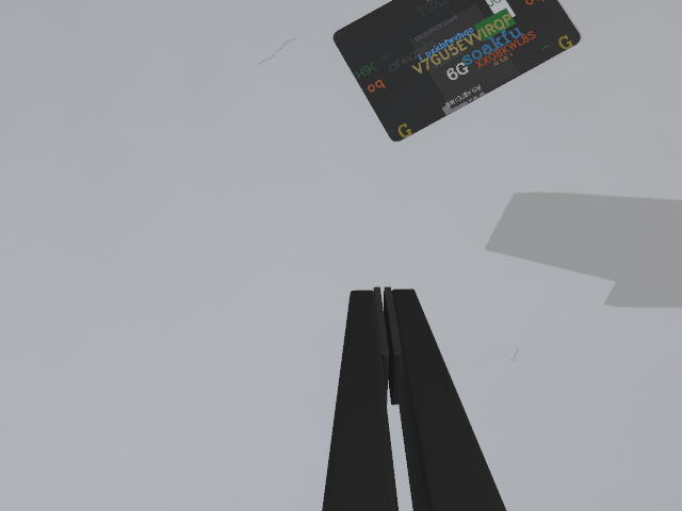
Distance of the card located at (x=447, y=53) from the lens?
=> 194 mm from the camera.
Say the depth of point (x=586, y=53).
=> Estimated at 191 mm.
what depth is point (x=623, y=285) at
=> Depth: 181 mm.
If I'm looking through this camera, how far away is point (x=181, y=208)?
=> The camera is 196 mm from point (x=181, y=208).
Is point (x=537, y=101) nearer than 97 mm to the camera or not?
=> No
